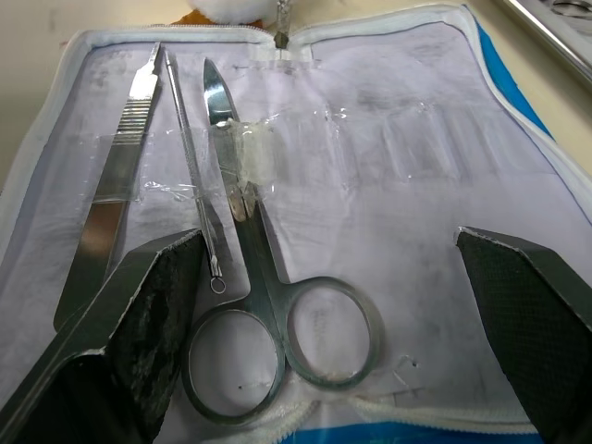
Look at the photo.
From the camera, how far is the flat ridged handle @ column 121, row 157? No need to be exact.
Roughly 12 cm.
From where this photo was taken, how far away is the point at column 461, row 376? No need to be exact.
Roughly 8 cm.
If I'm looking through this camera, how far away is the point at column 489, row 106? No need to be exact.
Roughly 13 cm.
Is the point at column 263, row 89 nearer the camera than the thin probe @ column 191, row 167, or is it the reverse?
The thin probe @ column 191, row 167.
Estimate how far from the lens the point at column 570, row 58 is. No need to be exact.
Roughly 15 cm.
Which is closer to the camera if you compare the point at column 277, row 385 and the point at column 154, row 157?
The point at column 277, row 385.
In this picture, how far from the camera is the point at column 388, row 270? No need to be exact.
Roughly 10 cm.
